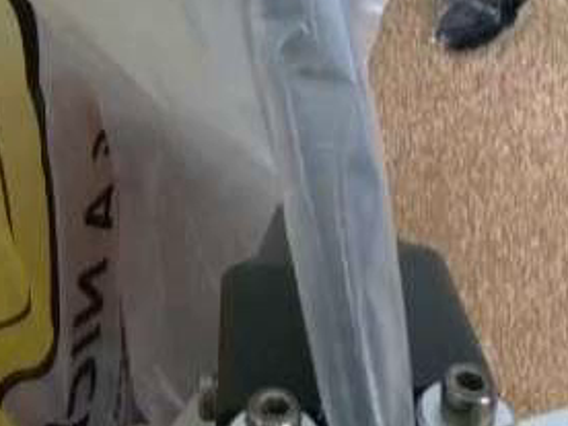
Tell me the distance from the camera to the surface at <455, 7>.
Around 44.5 centimetres.
Say the depth of the surface at <550, 97>.
Around 41.3 centimetres.
Less than 78 centimetres between the lens and the surface at <544, 110>? Reply YES or NO.
YES.
i need the depth for the surface at <449, 25>
Around 44.3 centimetres.
What's the straight distance from the surface at <387, 77> over to the surface at <515, 169>?
Around 9.3 centimetres.
Compute the norm of the vector from the surface at <455, 7> to the surface at <449, 25>.
Around 1.0 centimetres.
